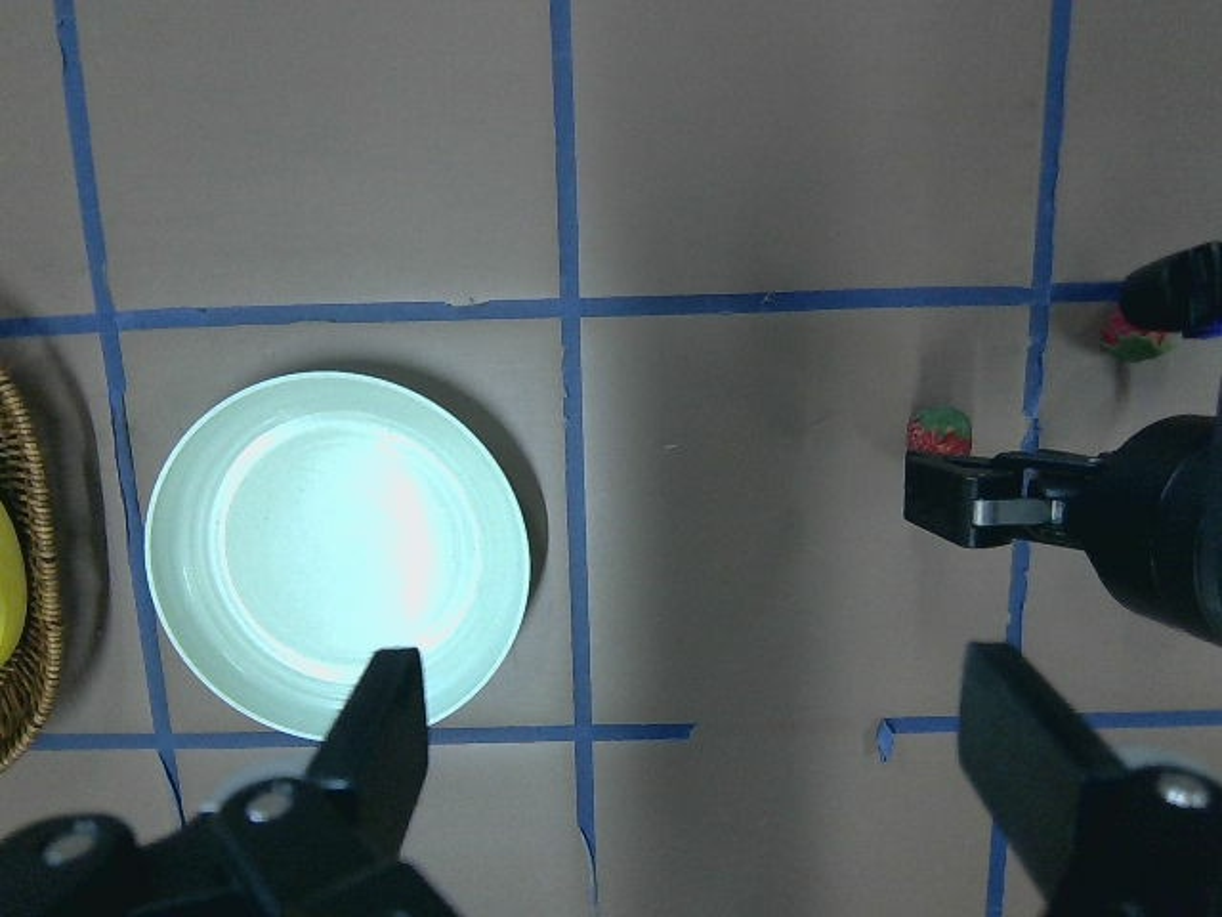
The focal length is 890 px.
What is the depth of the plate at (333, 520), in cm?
45.9
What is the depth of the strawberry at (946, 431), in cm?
42.4
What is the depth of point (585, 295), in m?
0.451
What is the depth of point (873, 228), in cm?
44.4
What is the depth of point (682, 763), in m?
0.506
